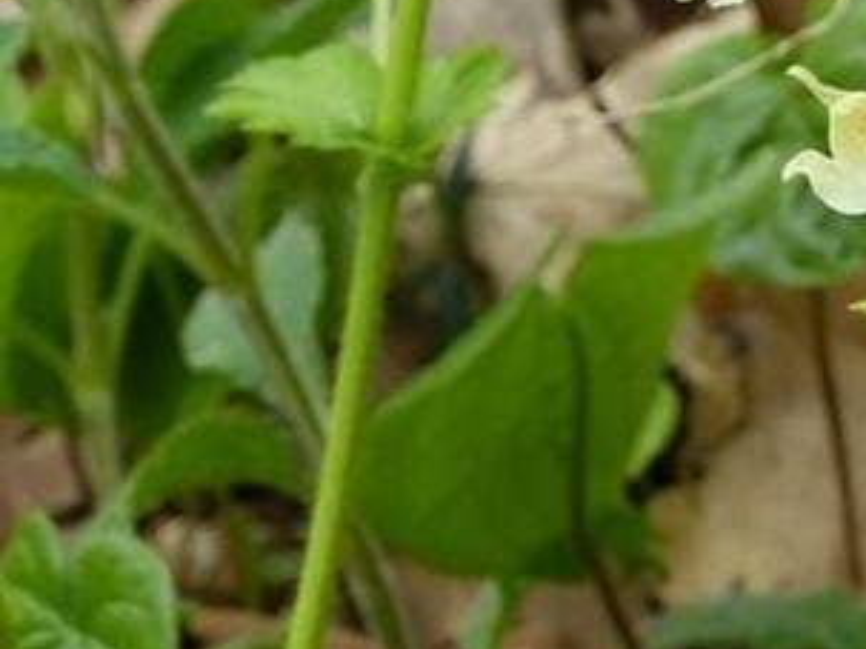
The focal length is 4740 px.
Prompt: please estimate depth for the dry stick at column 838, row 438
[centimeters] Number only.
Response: 57.3

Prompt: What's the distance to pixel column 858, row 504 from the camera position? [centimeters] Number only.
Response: 59.3

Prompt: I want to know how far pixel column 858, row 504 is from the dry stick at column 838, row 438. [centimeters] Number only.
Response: 2.3

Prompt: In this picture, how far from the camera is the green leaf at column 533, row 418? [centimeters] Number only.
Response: 53.0

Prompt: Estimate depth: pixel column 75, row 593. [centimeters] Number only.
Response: 47.5

